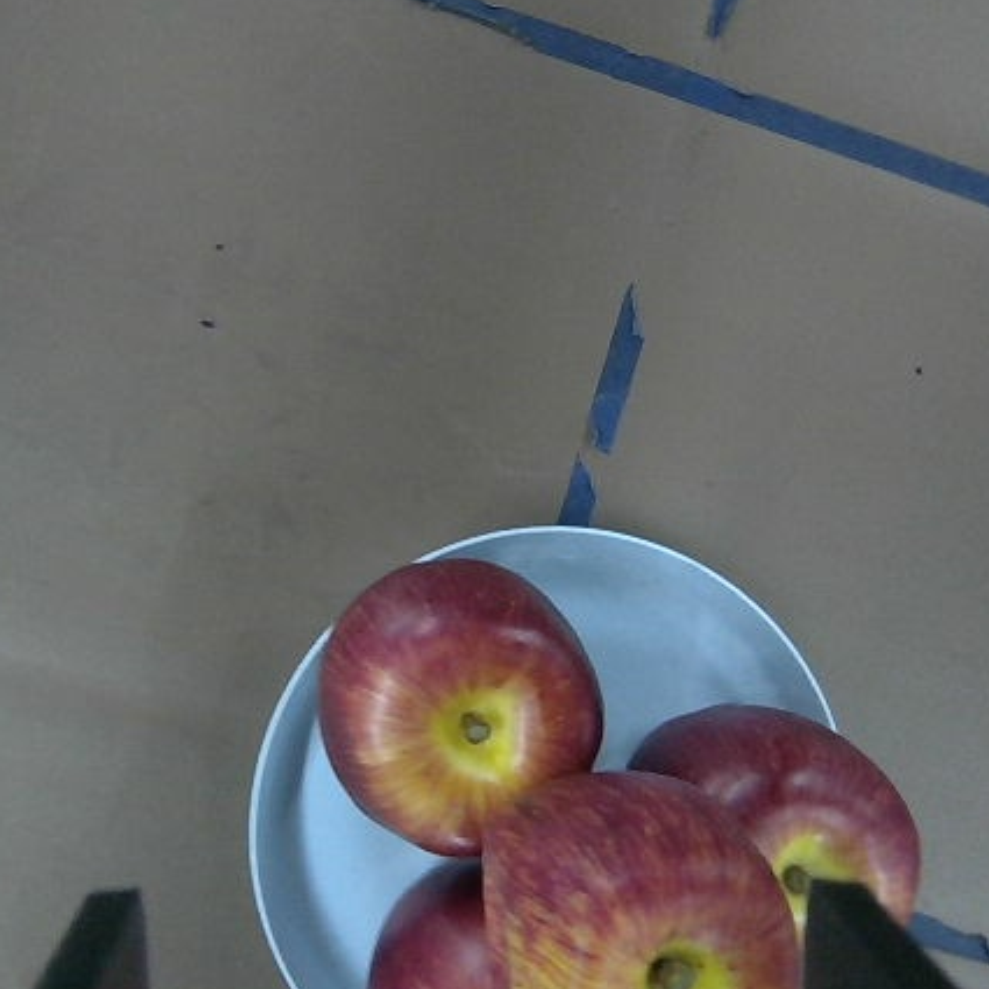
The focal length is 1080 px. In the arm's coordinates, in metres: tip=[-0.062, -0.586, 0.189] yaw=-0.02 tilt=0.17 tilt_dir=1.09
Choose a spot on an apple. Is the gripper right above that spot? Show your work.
Apple: pixel (459, 696)
Going straight down, the gripper lands at: (410, 778)
Error right in the picture ≈ 0.013 m
Error up in the picture ≈ 0.019 m
Picture right, in the arm's axes = (cos(yaw), sin(yaw)) = (cos(-0.02), sin(-0.02)) = (1.000, -0.020)
Picture up, in the arm's axes = (-sin(yaw), cos(yaw)) = (0.020, 1.000)
Move = error right · picture right + error up · picture up = 0.013 · (1.000, -0.020) + 0.019 · (0.020, 1.000) = (0.013, 0.019) m
Goal = tip + move = (-0.062, -0.586) + (0.013, 0.019) = (-0.049, -0.567) m
Distance to move = √(0.013² + 0.019²) = 0.023 m
Lined up (within 0.02 m)? 0.023 ≥ 0.02, so no
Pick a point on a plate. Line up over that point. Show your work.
Plate: pixel (676, 638)
Going straight down, the gripper lands at: (410, 778)
Error right in the picture ≈ 0.088 m
Error up in the picture ≈ 0.028 m
Picture right, in the arm's axes = (cos(yaw), sin(yaw)) = (cos(-0.02), sin(-0.02)) = (1.000, -0.020)
Picture up, in the arm's axes = (-sin(yaw), cos(yaw)) = (0.020, 1.000)
Move = error right · picture right + error up · picture up = 0.088 · (1.000, -0.020) + 0.028 · (0.020, 1.000) = (0.089, 0.026) m
Goal = tip + move = (-0.062, -0.586) + (0.089, 0.026) = (0.027, -0.560) m
Distance to move = √(0.089² + 0.026²) = 0.093 m
Lined up to begin with (within 0.02 m)? 0.093 ≥ 0.02, so no
